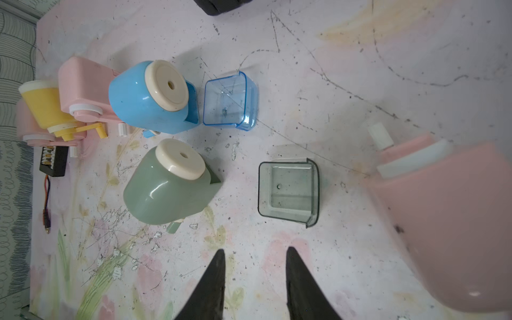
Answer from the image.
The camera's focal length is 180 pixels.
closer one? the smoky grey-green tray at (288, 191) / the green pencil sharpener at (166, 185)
green pencil sharpener
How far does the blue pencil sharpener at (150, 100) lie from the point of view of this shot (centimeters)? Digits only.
17.7
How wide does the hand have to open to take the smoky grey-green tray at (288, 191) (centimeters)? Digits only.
6.6
